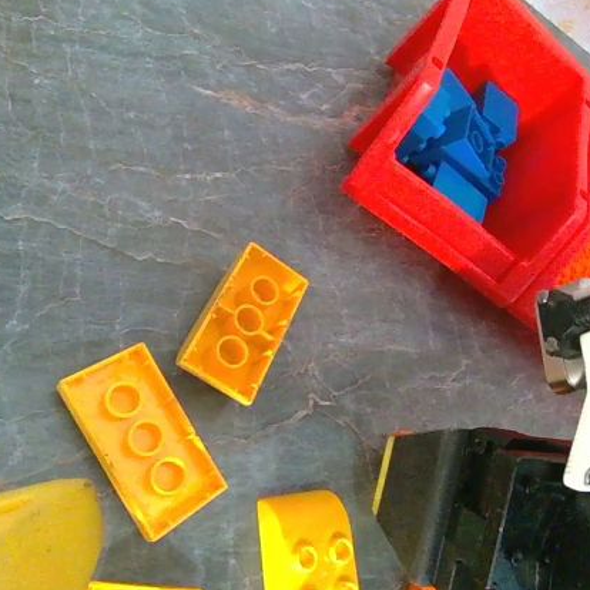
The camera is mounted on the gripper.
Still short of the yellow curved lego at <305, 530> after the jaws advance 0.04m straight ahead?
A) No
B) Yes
B

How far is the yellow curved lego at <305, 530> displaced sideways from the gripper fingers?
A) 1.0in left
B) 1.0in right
A

